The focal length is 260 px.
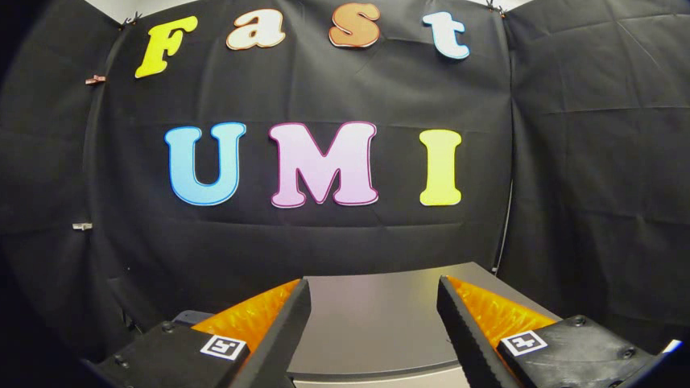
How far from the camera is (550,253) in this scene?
2.355 feet

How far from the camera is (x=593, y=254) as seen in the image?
1.774ft

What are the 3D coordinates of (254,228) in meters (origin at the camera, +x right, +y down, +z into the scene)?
(-0.305, 0.134, 0.849)

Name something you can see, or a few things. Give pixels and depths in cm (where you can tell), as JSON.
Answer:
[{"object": "black cloth wall", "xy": [617, 158]}, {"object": "washing machine", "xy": [376, 327], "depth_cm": 32.7}]

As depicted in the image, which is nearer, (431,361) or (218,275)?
(431,361)

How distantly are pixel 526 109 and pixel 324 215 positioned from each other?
888 mm

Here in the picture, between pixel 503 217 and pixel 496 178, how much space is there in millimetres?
190

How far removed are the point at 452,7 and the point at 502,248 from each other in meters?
1.230

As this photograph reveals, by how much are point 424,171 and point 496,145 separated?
1.074 feet

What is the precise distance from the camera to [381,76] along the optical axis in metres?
0.834

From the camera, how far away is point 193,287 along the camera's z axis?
848 mm

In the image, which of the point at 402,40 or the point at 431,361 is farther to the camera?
the point at 402,40

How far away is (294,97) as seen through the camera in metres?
0.824

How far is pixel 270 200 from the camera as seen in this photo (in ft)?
2.789

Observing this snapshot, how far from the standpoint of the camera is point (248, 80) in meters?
0.805

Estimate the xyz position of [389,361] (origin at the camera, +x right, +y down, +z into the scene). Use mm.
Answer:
(44, 227, 247)

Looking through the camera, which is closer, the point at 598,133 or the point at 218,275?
the point at 598,133

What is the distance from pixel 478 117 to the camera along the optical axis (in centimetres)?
86.3
